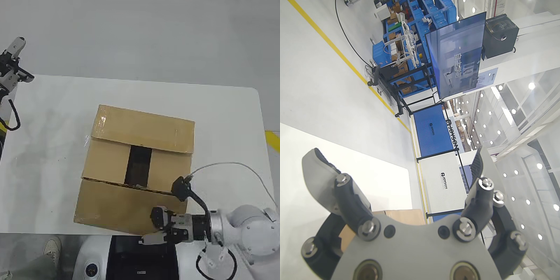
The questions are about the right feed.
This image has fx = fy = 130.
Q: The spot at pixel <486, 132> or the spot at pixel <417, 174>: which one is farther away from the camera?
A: spot at pixel <486, 132>
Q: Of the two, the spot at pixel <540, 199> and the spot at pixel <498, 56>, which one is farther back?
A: spot at pixel <540, 199>
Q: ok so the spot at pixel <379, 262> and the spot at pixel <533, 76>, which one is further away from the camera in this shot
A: spot at pixel <533, 76>
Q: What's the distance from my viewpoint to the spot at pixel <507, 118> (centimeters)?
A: 482
